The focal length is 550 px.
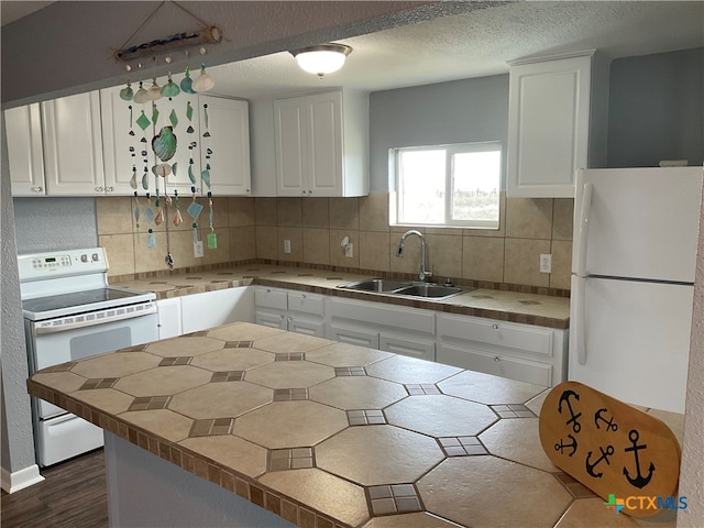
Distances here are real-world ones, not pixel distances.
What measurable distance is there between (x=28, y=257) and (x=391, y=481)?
9.81 feet

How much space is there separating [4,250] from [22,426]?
0.91m

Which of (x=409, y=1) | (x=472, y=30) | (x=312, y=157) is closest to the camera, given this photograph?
(x=409, y=1)

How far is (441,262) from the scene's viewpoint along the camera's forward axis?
3764 mm

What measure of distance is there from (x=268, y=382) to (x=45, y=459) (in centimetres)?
204

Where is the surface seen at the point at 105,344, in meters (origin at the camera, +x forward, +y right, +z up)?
(3.13, -1.41, -0.46)

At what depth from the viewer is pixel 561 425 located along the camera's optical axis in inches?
43.1

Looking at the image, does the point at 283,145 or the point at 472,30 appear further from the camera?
the point at 283,145

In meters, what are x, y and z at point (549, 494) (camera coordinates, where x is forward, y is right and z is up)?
(1.02, 0.37, -0.43)

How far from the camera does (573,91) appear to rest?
279 cm

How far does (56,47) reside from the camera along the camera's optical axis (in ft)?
6.89

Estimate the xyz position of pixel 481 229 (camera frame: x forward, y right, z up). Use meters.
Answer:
(3.56, 0.84, 0.23)

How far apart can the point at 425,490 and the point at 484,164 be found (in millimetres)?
2887

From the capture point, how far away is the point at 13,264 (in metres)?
2.69

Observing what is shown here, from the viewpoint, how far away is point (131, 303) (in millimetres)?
3229

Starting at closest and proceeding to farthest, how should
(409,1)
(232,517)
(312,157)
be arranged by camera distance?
(409,1) → (232,517) → (312,157)

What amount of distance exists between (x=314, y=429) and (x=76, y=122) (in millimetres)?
2768

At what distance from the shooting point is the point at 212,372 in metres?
1.70

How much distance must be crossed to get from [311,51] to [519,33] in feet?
3.12

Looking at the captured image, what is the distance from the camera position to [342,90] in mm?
3783

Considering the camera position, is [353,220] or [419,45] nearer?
[419,45]

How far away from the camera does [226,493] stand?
1.44 m

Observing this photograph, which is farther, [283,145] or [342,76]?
[283,145]
